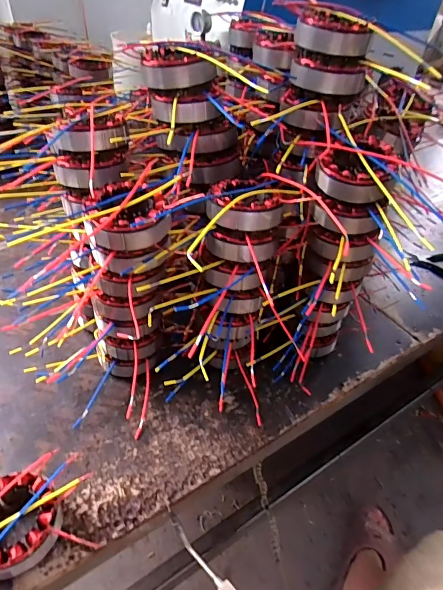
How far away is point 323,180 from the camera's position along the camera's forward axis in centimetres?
42.5

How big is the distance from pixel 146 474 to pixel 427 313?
0.544 m

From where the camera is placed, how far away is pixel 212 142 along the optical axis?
48.2cm

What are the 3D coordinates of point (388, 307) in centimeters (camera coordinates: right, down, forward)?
(29.7, 2.1, 68.4)

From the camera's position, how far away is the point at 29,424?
0.478 meters

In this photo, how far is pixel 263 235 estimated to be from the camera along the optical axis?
17.02 inches

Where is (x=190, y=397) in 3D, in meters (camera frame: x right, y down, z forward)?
(-0.042, 0.141, 0.529)

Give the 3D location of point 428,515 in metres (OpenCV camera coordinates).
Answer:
(0.506, 0.541, 0.942)

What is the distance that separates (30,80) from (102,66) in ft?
0.853

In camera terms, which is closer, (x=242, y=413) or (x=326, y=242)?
(x=326, y=242)

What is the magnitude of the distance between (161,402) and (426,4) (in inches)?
47.35

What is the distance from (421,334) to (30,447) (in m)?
0.603

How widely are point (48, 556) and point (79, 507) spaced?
0.160 feet

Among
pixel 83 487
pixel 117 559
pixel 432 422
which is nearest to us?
pixel 83 487

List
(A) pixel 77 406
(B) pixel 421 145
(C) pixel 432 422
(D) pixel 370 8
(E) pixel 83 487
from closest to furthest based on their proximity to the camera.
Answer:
1. (E) pixel 83 487
2. (A) pixel 77 406
3. (D) pixel 370 8
4. (C) pixel 432 422
5. (B) pixel 421 145

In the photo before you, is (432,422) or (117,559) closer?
(117,559)

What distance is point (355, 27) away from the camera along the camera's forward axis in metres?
0.415

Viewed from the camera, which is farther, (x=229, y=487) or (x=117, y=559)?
(x=229, y=487)

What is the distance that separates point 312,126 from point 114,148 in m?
0.237

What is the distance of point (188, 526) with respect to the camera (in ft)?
2.867

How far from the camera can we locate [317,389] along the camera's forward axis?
55.4cm

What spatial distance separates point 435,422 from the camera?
1.092 metres

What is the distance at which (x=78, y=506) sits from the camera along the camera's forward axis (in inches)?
16.22
